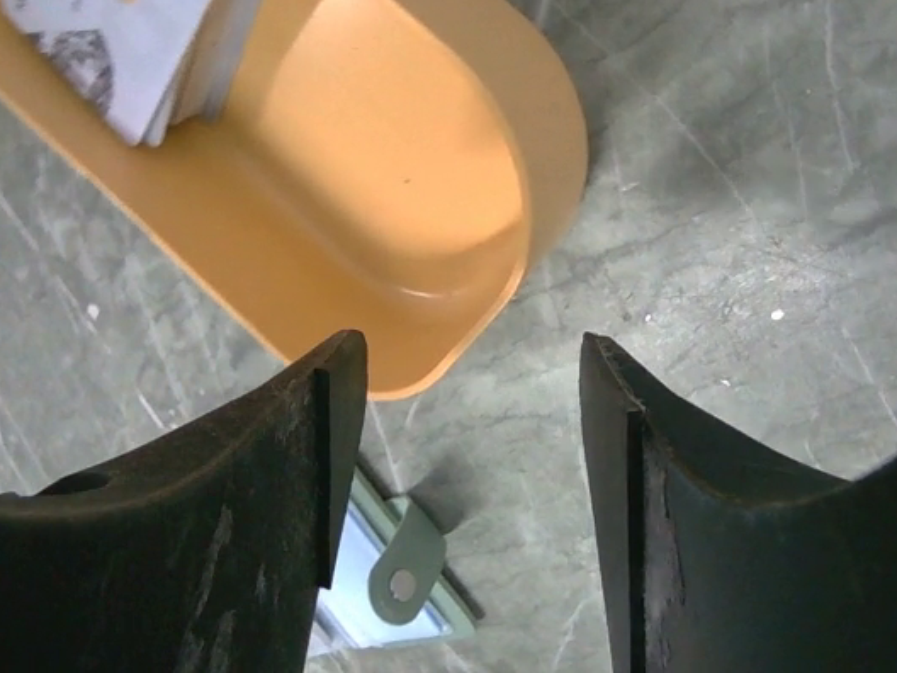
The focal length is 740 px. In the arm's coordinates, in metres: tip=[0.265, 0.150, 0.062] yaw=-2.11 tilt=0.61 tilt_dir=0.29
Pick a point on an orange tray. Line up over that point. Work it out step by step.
Orange tray: pixel (359, 206)
Where the gripper would land: (573, 250)
Error right in the image: about -0.065 m
Error up in the image: about 0.001 m
Image right, in the arm's axes = (cos(yaw), sin(yaw)) = (cos(-2.11), sin(-2.11)) = (-0.513, -0.858)
Image up, in the arm's axes = (-sin(yaw), cos(yaw)) = (0.858, -0.513)
Move = error right * image right + error up * image up = -0.065 * (-0.513, -0.858) + 0.001 * (0.858, -0.513) = (0.034, 0.055) m
Goal = tip + move = (0.265, 0.150) + (0.034, 0.055) = (0.299, 0.205) m
Length of the move = sqrt(0.034^2 + 0.055^2) = 0.065 m
Lined up already (within 0.02 m)? 0.065 >= 0.02, so no
